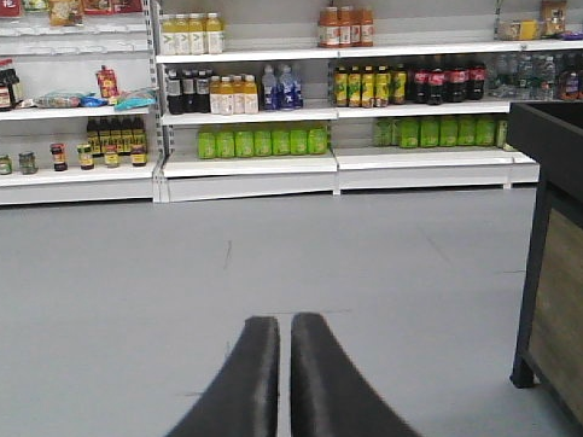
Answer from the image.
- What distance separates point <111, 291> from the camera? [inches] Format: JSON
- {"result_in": 84.6}
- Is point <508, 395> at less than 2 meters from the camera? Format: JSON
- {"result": true}
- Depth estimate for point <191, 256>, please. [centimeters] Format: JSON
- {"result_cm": 239.5}
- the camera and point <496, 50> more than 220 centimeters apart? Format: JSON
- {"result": true}
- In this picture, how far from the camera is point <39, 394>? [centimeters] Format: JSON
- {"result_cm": 163.1}
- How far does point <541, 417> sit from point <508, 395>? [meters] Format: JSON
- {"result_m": 0.098}
